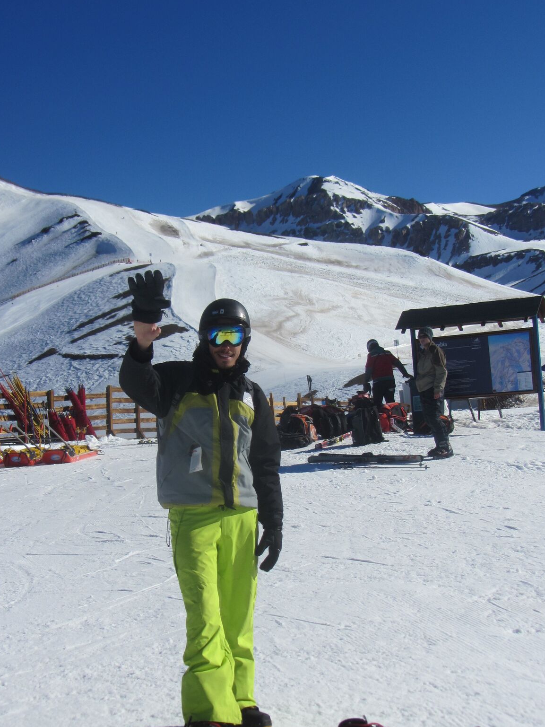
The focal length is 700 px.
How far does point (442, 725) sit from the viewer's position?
2403 mm

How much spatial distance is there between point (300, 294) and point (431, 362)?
2106 inches

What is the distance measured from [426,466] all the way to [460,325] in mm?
5794

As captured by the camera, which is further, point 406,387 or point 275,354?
point 275,354

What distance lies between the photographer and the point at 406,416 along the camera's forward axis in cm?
1441

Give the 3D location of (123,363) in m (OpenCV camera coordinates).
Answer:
(-0.55, 0.00, 2.58)

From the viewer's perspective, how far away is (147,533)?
6099 mm

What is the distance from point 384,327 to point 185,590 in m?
54.9

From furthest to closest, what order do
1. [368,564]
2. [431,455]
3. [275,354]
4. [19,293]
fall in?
[19,293] → [275,354] → [431,455] → [368,564]

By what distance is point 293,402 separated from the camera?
106ft

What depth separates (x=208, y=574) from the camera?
2.45m

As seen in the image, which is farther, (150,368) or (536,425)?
(536,425)

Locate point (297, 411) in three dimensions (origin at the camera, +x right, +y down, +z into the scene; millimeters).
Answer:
(499, 980, 14197)

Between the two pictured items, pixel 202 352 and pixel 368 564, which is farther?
pixel 368 564

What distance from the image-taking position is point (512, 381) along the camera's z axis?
1252 cm

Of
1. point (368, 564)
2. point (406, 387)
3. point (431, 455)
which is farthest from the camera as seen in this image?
point (406, 387)

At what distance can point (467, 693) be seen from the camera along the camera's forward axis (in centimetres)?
267

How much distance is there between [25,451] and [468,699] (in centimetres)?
1131

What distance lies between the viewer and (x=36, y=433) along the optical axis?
54.3ft

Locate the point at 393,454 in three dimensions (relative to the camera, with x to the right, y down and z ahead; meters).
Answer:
(1.74, 1.31, 10.05)

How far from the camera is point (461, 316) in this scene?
13851 millimetres

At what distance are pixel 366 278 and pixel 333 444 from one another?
2649 inches

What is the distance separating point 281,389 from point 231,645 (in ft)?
114
